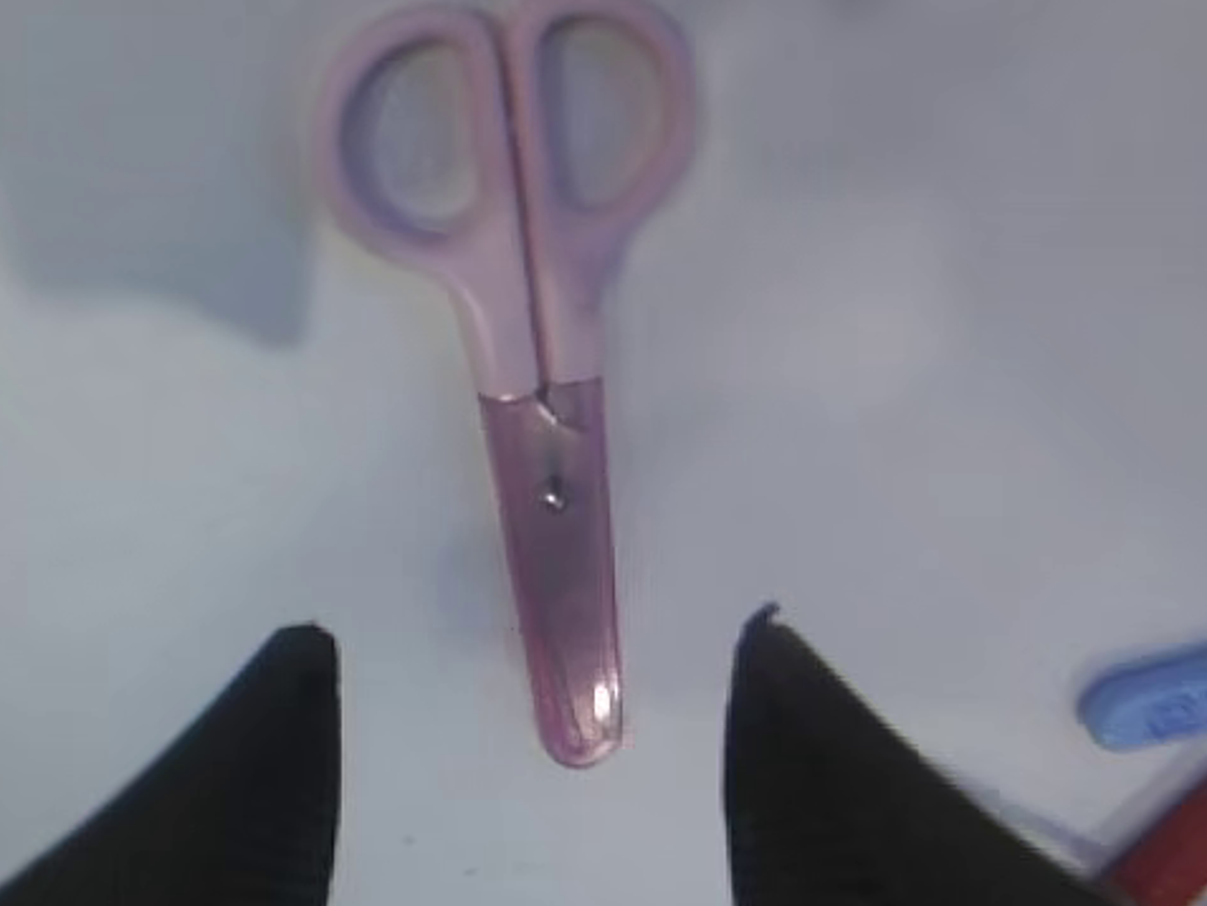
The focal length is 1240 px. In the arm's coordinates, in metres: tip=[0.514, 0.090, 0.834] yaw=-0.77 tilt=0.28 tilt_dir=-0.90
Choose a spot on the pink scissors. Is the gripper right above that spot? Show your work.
Pink scissors: at (527, 325)
Spot straight below the gripper: (406, 423)
Gap right in the image ~ 0.018 m
Gap up in the image ~ 0.015 m
Image right, in the arm's axes = (cos(yaw), sin(yaw)) = (cos(-0.77), sin(-0.77)) = (0.718, -0.696)
Image up, in the arm's axes = (-sin(yaw), cos(yaw)) = (0.696, 0.718)
Move = gap right * image right + gap up * image up = 0.018 * (0.718, -0.696) + 0.015 * (0.696, 0.718) = (0.023, -0.002) m
Goal = tip + move = (0.514, 0.090) + (0.023, -0.002) = (0.537, 0.088) m
Length of the move = sqrt(0.023**2 + (-0.002)**2) = 0.023 m
Lined up (within 0.02 m)? 0.023 >= 0.02, so no
